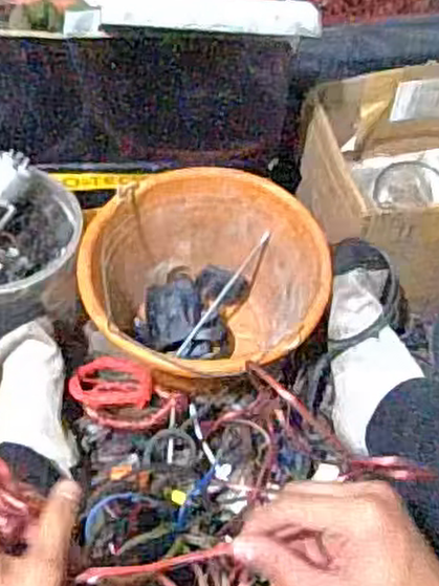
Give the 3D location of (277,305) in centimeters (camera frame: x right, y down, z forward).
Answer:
(6.7, 1.4, 86.9)

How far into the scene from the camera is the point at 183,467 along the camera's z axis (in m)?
0.733

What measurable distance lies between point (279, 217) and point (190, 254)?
0.405ft

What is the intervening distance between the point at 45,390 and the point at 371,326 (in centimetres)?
34.4

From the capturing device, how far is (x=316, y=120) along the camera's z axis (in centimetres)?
83.2

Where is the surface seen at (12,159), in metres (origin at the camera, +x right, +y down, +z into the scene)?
(-0.216, -0.139, 0.759)

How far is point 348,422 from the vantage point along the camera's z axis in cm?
79.3

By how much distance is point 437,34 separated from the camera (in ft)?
2.924

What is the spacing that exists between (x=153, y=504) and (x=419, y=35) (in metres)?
0.624

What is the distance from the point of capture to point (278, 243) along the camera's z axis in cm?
86.3

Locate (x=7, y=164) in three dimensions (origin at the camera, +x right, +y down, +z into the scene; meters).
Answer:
(-0.220, -0.134, 0.756)

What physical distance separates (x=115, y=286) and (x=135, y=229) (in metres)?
0.073

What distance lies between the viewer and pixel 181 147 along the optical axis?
0.834 metres

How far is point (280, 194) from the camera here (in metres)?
0.833

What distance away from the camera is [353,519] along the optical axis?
1.276 ft

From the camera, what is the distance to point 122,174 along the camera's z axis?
0.837 m
